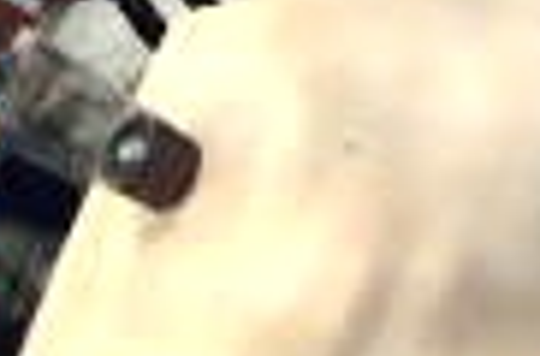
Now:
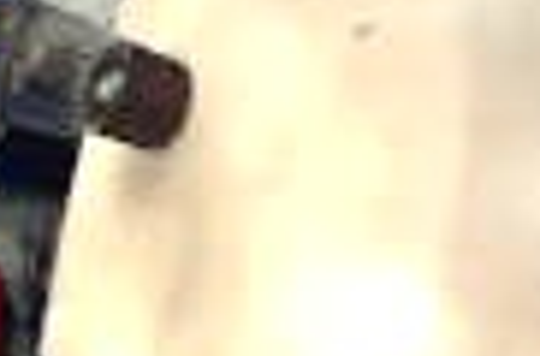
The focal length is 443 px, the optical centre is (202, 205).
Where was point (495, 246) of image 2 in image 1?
[439, 338]
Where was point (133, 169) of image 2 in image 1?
[136, 224]
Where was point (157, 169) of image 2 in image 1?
[157, 228]
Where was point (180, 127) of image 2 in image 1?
[183, 197]
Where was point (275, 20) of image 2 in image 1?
[286, 121]
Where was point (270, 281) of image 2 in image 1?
[248, 344]
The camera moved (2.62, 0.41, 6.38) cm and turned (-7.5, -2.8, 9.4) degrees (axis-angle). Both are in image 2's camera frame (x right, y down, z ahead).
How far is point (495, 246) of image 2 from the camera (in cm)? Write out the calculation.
Same point in image 1: (439, 338)
Lens distortion: too large to triangulate
Depth by eye ≈ 24.1 cm
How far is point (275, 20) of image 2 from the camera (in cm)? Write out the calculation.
Same point in image 1: (286, 121)
Lens distortion: too large to triangulate
Depth by eye ≈ 42.0 cm
